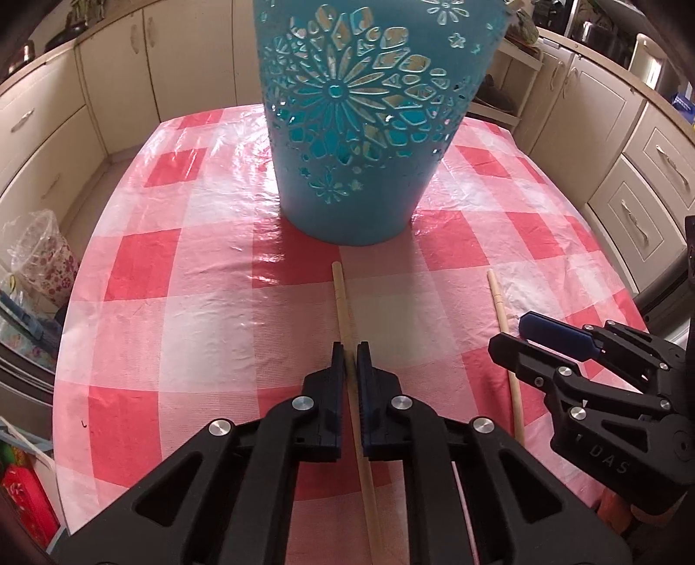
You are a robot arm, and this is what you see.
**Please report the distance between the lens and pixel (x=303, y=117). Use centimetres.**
Around 10.0 centimetres.

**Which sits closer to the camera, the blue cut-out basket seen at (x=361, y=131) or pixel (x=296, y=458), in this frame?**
Pixel (x=296, y=458).

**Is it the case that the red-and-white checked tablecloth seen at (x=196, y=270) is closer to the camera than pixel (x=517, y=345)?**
No.

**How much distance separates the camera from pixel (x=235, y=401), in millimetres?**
Around 110 millimetres.

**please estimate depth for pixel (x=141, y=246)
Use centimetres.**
Around 14.8 centimetres.

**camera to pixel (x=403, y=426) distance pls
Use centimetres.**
Around 7.3 centimetres.

